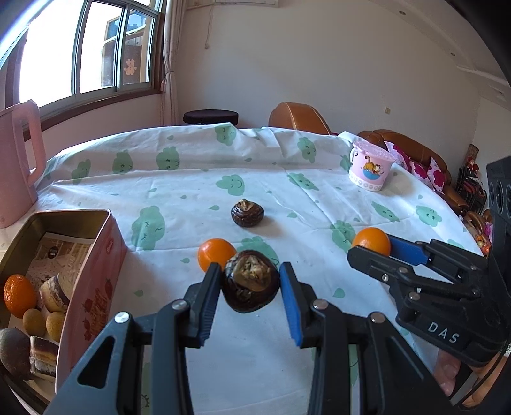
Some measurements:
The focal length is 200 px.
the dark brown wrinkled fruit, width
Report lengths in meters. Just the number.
0.036
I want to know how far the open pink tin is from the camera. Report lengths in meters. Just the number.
0.114
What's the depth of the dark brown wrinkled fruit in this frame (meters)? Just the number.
0.106
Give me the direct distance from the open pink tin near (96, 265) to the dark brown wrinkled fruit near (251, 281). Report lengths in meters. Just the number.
0.121
